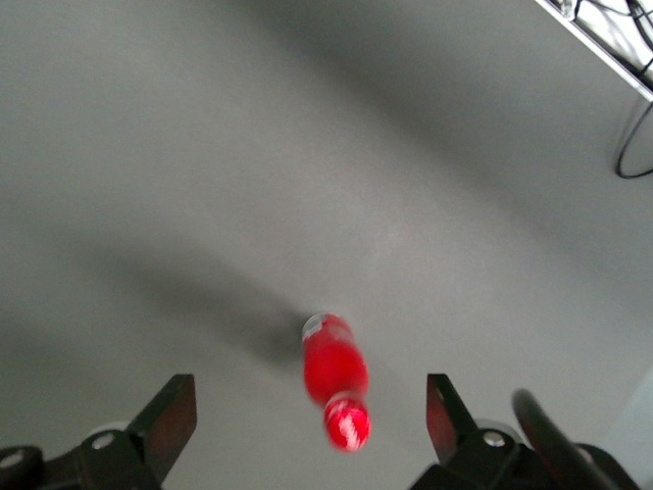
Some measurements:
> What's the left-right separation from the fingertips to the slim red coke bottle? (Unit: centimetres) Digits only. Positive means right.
1.3
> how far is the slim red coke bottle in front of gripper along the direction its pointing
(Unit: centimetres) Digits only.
10.7
